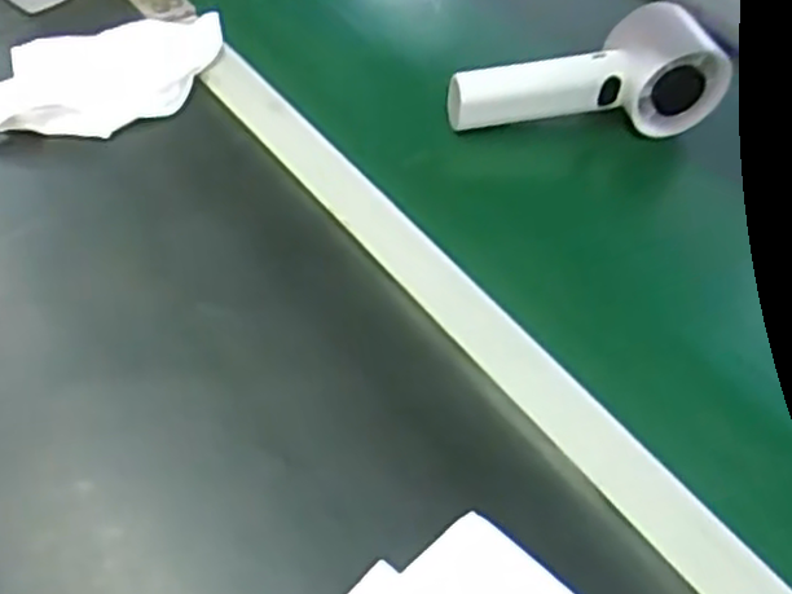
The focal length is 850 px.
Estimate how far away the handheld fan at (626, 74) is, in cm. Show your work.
Edges: (455, 131), (712, 38)
Actual size ≈ 16.6 cm
Size in pixels = √((712 − 455)² + (131 − 38)²) = 273 px
Depth = focal length × actual size / size in pixels = 850 × 16.6 / 273 = 51.7 cm
